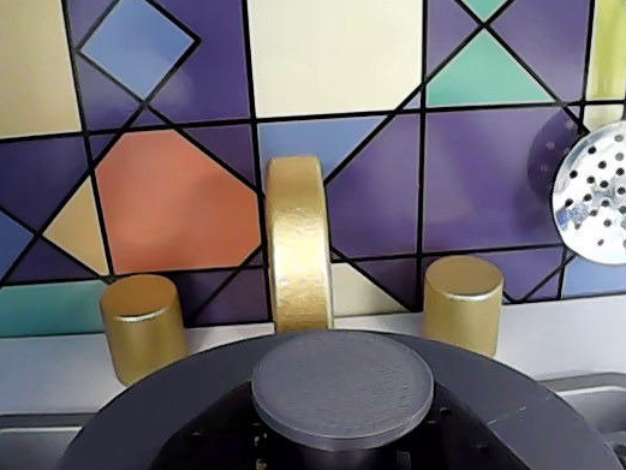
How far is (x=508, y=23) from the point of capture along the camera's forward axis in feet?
0.89

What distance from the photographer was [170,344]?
0.940 feet

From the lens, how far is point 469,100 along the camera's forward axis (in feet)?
0.93

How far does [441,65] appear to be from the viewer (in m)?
0.28

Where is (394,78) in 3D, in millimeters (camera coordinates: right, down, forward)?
(29, -55, 279)

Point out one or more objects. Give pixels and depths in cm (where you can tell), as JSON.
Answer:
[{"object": "flat round matte dark-gray lid", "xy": [153, 451]}, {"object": "gold arched faucet", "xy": [298, 241], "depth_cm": 21.6}]

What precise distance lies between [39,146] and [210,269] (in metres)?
0.08

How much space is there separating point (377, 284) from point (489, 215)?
0.173 ft

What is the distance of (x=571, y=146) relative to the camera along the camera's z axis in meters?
0.29

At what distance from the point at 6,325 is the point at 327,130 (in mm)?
161

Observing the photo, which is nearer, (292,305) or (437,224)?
(292,305)

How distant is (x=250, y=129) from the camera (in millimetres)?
289

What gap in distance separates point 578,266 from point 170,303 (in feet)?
0.54

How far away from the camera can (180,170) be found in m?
0.30

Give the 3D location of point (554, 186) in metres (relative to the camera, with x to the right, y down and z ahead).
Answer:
(0.089, -0.018, 0.286)

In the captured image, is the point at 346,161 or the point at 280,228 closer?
the point at 280,228

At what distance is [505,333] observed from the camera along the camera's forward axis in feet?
1.01

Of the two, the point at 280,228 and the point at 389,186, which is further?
the point at 389,186
